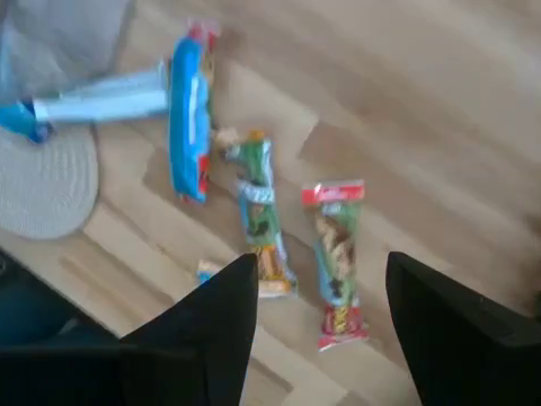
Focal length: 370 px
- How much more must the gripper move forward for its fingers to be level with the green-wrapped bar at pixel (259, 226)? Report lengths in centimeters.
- I'd say 15.7 cm.
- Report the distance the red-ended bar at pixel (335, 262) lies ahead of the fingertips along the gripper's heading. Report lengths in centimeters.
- Estimated 13.6 cm.
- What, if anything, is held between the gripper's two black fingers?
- Nothing; the gripper is open.
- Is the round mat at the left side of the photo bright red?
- No, it is whitish-grey.
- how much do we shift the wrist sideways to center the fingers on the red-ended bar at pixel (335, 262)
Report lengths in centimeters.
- My estimate is 2.6 cm to the right.
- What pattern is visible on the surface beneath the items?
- Wood grain in plank-like strips.
